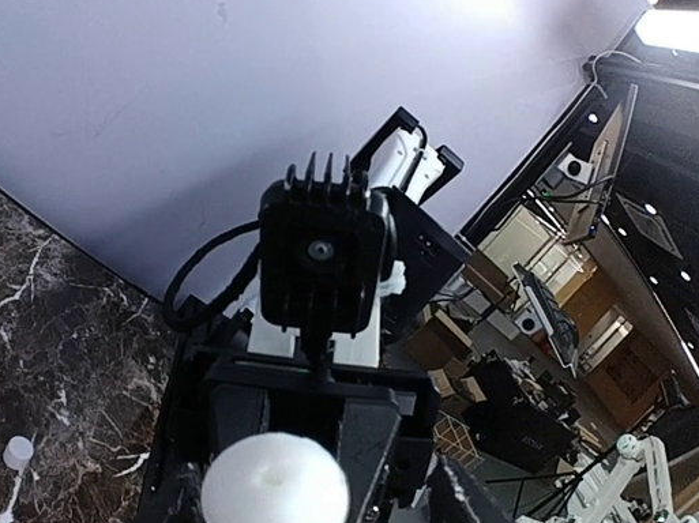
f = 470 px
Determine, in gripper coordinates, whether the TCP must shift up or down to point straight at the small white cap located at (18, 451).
Down.
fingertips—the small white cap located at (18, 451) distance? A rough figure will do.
356 millimeters.
